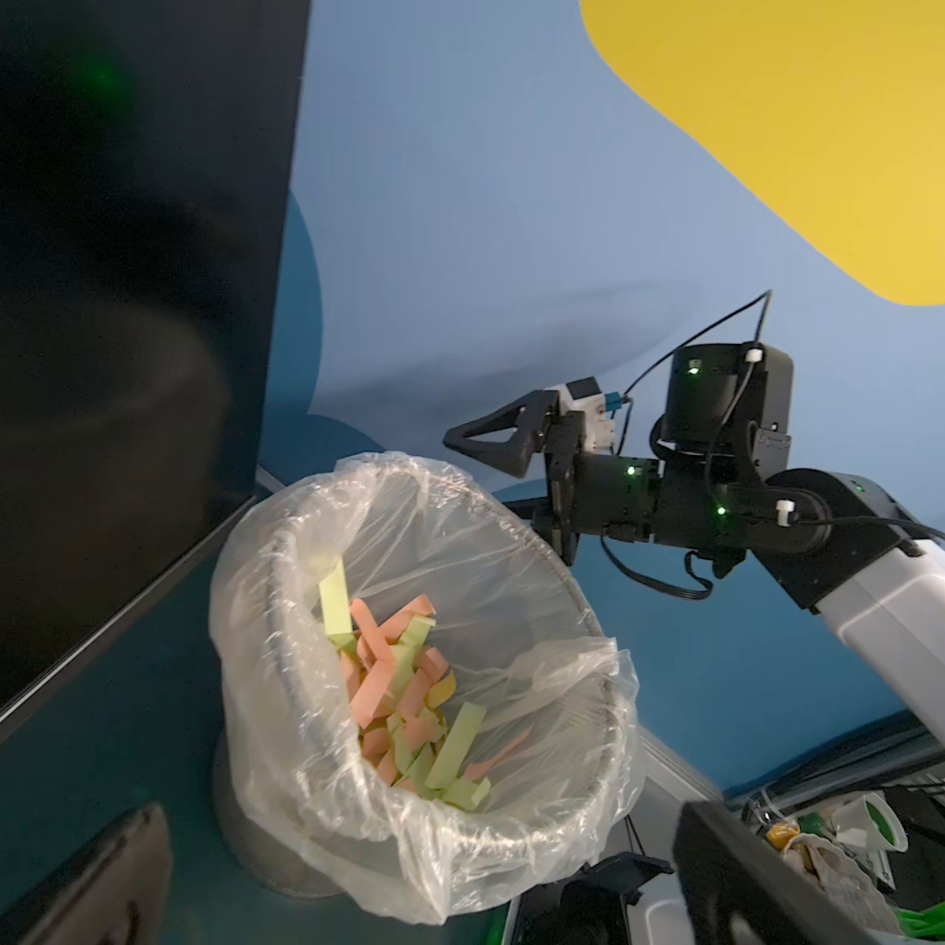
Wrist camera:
Query: Width across the wastebasket at (428,861), please. Measure in cm. Tell me briefly.
Result: Around 26.1 cm across.
Query: Please tell me whether the wastebasket at (428,861) or the pale green sticky note at (469,720) is farther from the camera. Tell me briefly.
Result: Looks like the pale green sticky note.
